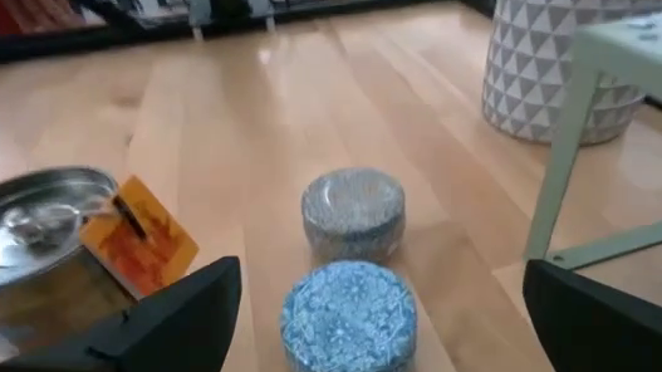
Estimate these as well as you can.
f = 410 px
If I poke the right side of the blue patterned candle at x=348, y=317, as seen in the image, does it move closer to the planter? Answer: no
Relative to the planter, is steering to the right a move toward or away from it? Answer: toward
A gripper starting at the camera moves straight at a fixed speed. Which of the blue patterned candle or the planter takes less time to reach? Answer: the blue patterned candle
